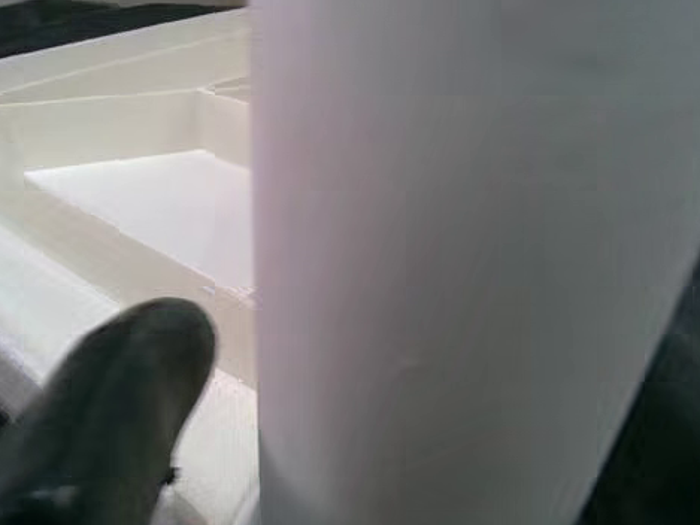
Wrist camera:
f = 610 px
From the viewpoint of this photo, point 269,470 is 0.070 metres away.
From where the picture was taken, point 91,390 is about 0.064 metres away.
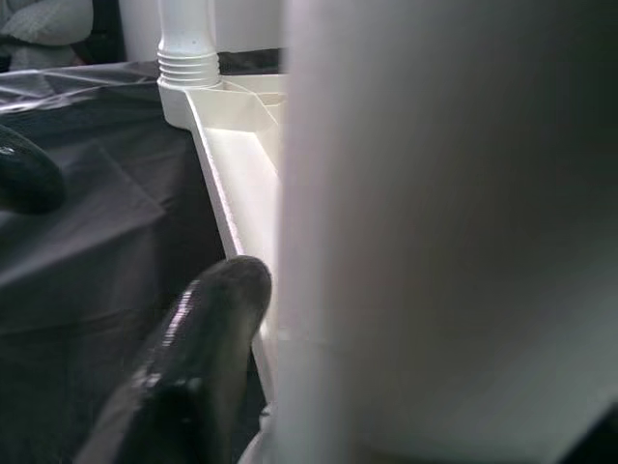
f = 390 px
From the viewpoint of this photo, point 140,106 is 0.368 metres away.
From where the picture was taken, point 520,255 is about 0.065 metres away.
